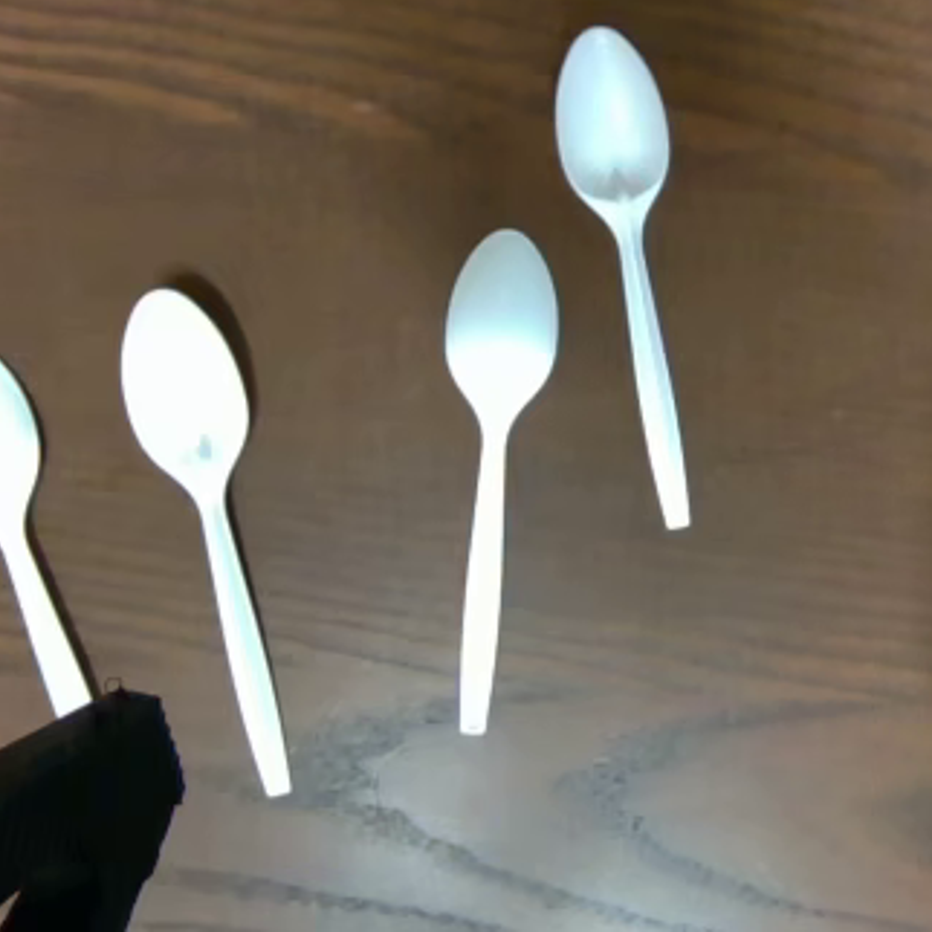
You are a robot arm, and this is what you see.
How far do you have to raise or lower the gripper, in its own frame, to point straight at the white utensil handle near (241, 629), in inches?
5.0 down
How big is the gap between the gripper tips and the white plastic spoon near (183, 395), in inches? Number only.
10.0
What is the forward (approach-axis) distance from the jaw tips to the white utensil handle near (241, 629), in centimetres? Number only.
17.6
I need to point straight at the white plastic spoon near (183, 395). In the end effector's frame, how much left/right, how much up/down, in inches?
5.3 left / 2.2 down
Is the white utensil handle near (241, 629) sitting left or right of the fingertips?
left
